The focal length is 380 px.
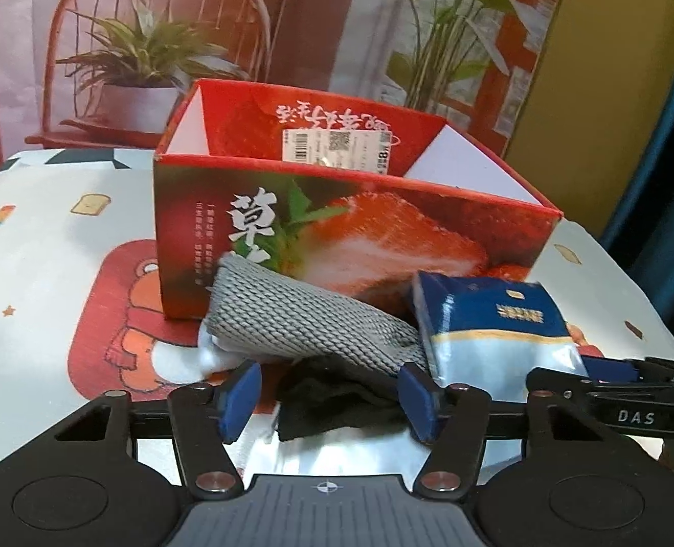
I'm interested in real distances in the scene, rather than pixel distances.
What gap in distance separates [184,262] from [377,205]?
0.13 meters

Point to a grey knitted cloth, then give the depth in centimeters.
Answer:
[305,322], 20.6 centimeters

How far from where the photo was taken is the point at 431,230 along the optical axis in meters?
0.26

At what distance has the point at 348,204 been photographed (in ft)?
0.76

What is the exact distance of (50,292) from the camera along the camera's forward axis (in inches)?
9.92

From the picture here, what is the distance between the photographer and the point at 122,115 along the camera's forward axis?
57.2 cm

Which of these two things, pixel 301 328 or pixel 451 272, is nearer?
pixel 301 328

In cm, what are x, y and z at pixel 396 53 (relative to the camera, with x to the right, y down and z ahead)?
(11.1, -40.2, 61.1)

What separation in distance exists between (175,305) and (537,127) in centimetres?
80.6

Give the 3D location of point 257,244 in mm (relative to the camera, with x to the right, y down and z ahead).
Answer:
(-50, -19, 239)

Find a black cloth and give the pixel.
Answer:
(335, 401)

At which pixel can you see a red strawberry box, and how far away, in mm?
[351,245], 254 mm

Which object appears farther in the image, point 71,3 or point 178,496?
point 71,3

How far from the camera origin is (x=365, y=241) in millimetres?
253

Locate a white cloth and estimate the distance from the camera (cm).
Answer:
(218,355), 22.2 cm

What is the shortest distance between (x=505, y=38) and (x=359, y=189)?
643 millimetres

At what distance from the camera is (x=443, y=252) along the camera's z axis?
0.28 metres

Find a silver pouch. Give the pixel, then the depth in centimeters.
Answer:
(335, 455), 20.7 centimeters

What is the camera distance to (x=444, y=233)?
0.26m

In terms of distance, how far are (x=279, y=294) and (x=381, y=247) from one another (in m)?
0.09

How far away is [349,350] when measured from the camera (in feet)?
0.68

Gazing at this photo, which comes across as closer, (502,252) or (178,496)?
(178,496)
